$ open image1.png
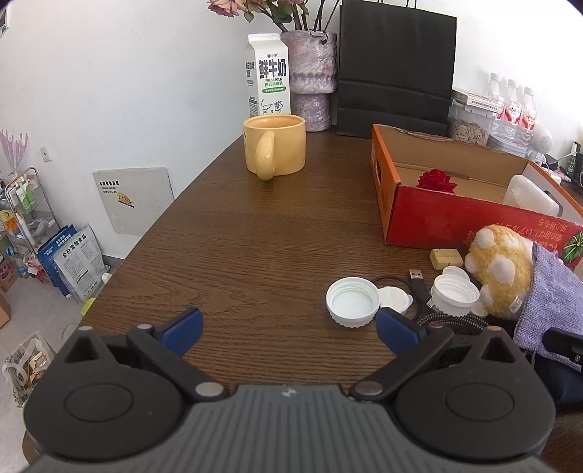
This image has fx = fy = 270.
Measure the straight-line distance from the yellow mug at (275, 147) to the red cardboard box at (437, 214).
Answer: Around 23.5 cm.
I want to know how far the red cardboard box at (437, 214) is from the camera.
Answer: Looks like 23.1 cm.
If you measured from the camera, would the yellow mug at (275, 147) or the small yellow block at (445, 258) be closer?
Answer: The small yellow block is closer.
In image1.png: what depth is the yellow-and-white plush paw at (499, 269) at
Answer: It's 16.4 cm away.
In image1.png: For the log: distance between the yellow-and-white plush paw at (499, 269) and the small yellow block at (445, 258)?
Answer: Straight line: 7.2 cm.
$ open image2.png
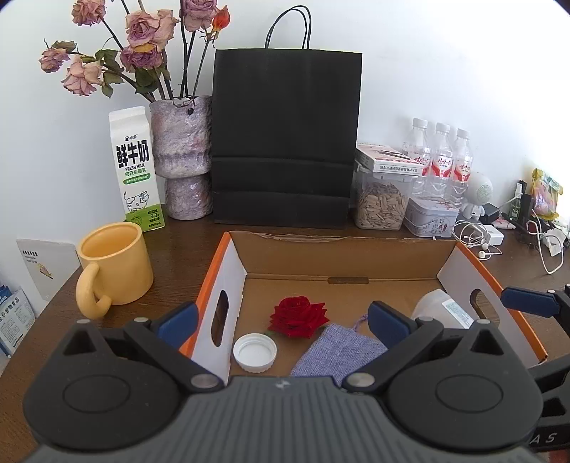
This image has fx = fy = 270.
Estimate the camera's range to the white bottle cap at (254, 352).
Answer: The camera is 23.7 cm from the white bottle cap at (254, 352).
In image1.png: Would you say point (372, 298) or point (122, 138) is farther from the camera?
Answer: Point (122, 138) is more distant.
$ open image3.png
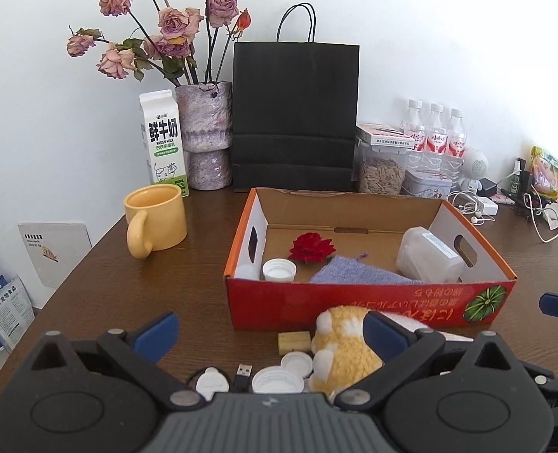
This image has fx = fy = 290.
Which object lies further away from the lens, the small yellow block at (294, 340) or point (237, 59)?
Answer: My answer is point (237, 59).
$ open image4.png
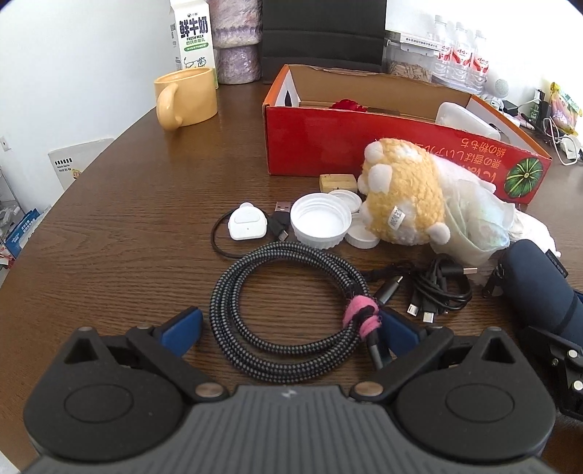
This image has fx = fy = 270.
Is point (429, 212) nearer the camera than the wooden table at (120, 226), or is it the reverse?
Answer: The closer one is point (429, 212).
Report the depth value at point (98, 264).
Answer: Around 18.1 cm.
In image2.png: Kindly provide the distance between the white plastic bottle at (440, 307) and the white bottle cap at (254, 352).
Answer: Somewhere around 18.5 cm.
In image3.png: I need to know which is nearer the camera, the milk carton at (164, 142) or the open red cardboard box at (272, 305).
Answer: The nearer one is the open red cardboard box.
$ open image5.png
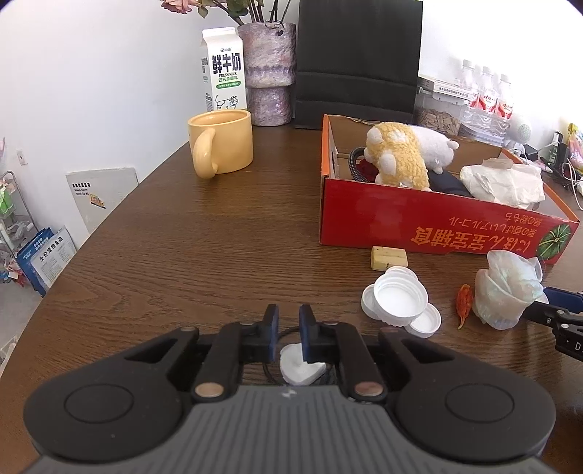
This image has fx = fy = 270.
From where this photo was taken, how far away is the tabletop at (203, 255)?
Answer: Close to 24.6 cm.
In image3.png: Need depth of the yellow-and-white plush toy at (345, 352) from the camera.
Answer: I'd say 19.3 cm.
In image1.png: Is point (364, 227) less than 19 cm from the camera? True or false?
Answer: False
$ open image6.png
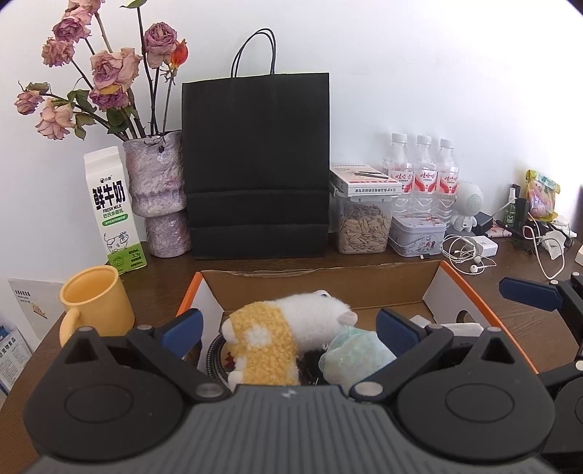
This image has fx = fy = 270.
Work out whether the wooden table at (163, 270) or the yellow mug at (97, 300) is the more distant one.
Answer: Probably the wooden table.
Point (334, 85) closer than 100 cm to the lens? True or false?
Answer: True
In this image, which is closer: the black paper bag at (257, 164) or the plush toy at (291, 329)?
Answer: The plush toy is closer to the camera.
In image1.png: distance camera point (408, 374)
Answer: Its depth is about 6.3 cm.
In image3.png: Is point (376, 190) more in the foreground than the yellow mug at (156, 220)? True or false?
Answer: False
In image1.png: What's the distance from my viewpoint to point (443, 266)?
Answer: That's 23.4 cm.
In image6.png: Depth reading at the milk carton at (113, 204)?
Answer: Roughly 40.0 cm from the viewpoint.
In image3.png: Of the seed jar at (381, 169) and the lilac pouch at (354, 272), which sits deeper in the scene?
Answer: The seed jar, by depth.
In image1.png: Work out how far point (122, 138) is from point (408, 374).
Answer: It comes to 105.4 cm.
